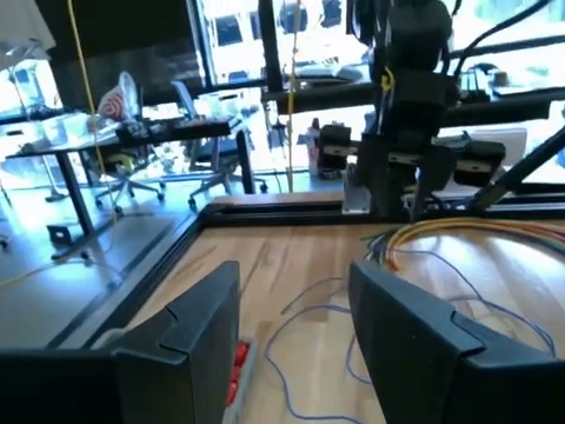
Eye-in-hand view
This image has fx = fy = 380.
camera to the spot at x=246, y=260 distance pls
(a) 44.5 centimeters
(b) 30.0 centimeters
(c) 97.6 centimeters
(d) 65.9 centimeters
d
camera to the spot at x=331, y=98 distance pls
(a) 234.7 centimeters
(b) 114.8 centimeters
b
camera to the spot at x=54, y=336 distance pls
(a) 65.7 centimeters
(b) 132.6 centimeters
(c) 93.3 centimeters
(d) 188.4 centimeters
d
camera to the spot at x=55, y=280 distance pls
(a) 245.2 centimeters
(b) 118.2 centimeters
a
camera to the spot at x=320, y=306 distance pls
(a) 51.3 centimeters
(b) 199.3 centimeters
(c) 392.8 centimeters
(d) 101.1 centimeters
a
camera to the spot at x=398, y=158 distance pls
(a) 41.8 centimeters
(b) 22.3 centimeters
a
